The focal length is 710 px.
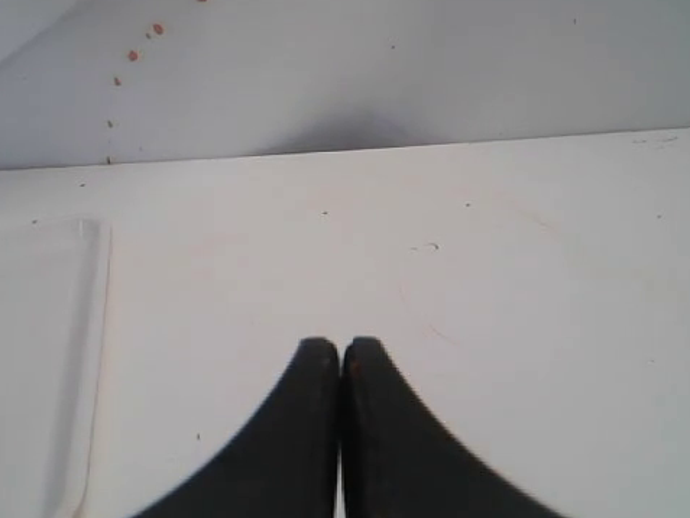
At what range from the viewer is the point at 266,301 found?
0.34m

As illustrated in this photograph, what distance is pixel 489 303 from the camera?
0.32m

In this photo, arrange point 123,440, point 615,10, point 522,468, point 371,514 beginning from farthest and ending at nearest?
point 615,10
point 123,440
point 522,468
point 371,514

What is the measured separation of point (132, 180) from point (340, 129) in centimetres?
15.3

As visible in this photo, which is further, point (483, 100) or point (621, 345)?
point (483, 100)

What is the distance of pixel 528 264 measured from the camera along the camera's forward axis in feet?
1.12

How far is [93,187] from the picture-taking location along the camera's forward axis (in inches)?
19.72

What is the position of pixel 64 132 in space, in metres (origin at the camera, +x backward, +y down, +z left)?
(-0.528, -0.095, 0.210)

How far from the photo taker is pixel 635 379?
0.27 meters

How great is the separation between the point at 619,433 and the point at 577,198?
17.3 centimetres

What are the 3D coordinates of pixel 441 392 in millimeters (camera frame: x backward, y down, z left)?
(-276, 51, -37)

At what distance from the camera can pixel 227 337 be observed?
1.064ft

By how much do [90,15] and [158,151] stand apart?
0.10 metres

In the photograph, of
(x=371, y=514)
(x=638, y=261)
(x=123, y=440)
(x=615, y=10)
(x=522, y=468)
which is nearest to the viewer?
(x=371, y=514)

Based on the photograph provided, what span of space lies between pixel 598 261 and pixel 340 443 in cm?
26.3

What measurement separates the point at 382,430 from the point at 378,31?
1.299 feet

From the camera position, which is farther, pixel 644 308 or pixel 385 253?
pixel 385 253

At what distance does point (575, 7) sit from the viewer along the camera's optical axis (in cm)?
41.6

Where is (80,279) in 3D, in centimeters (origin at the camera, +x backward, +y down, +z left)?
(-38.9, 1.1, 14.5)

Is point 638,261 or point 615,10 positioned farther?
point 615,10

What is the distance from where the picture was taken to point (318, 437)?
0.277 feet

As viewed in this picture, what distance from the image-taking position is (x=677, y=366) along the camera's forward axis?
0.27 meters

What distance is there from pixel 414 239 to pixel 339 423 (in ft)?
0.92
